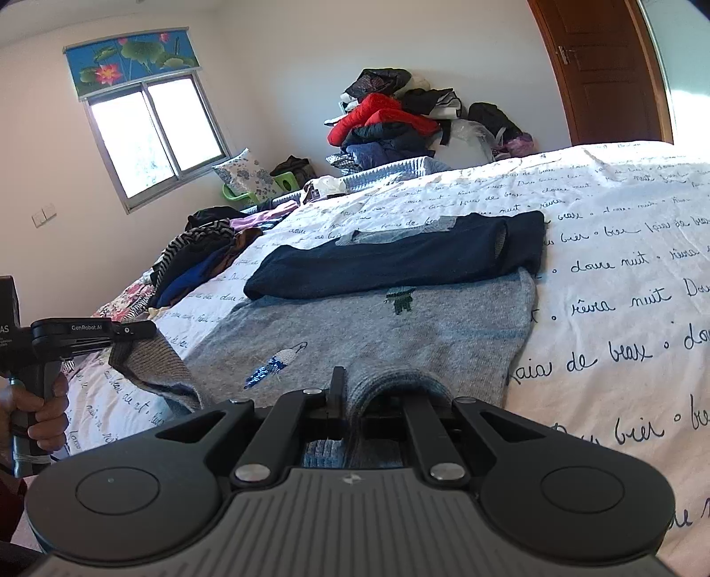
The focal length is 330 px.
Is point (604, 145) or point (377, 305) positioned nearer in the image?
point (377, 305)

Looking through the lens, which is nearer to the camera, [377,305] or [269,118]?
[377,305]

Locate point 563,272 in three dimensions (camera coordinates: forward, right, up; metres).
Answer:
(0.287, 0.214, 0.024)

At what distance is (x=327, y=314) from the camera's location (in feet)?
1.289

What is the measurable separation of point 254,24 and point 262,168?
154.9 centimetres

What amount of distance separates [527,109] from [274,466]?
105.75 inches

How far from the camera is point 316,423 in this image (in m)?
0.090

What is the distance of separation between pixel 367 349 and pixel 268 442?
0.786 feet

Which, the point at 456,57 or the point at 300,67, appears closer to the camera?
the point at 456,57

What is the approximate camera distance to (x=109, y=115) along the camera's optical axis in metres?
1.697

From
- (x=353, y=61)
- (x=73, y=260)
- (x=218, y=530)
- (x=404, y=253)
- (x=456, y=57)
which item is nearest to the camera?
(x=218, y=530)

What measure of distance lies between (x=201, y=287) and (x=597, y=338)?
732mm

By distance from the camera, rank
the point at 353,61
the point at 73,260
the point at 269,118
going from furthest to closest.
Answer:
1. the point at 269,118
2. the point at 353,61
3. the point at 73,260

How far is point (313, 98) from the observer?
2.558m

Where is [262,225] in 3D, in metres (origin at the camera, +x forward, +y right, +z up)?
(1.036, -0.287, 0.229)

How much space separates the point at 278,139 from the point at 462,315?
317.0 cm

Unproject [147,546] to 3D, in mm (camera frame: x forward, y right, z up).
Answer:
(31, -30, -37)

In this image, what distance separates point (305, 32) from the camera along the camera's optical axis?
7.201 ft

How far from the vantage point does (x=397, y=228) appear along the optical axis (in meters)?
0.557

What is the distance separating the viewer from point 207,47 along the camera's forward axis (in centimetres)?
229.2

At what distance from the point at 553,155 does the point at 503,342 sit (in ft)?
2.120

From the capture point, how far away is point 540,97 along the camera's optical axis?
71.85 inches

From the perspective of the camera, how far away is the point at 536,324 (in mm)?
248
